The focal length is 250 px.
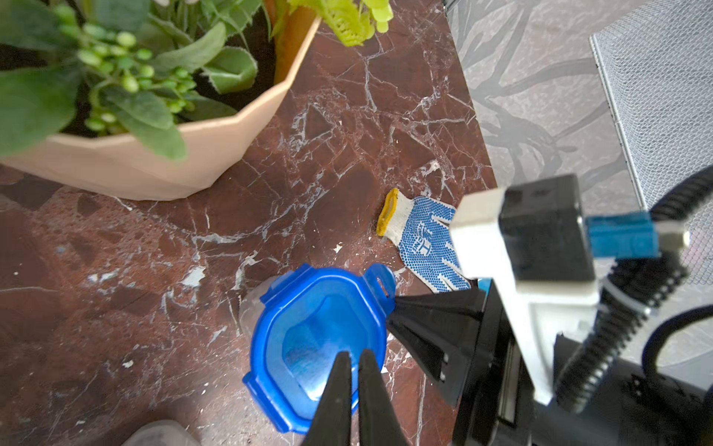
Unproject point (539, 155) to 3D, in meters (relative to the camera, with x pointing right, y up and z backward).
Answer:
(0.394, 0.133, -0.531)

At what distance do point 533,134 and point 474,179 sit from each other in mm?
172

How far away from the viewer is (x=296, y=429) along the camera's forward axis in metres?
0.133

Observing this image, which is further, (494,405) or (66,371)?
(66,371)

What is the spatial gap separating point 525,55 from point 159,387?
74.8 centimetres

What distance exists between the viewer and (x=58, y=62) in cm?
8.3

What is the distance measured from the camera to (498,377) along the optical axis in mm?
143

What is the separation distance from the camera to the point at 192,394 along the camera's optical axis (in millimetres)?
229

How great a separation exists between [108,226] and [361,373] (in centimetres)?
25.8

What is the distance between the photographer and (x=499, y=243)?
93 millimetres

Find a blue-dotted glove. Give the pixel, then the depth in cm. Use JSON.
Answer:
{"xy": [424, 235], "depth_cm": 40.0}

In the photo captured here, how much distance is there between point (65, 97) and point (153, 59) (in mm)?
30

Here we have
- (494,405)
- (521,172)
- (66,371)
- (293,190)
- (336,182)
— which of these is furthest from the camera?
(521,172)

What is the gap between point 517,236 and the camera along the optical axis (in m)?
0.088

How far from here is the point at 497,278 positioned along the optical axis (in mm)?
101

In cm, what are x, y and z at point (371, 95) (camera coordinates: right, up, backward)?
(2.7, 18.8, -39.4)

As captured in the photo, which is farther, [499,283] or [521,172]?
[521,172]

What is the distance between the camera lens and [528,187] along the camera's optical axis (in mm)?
95
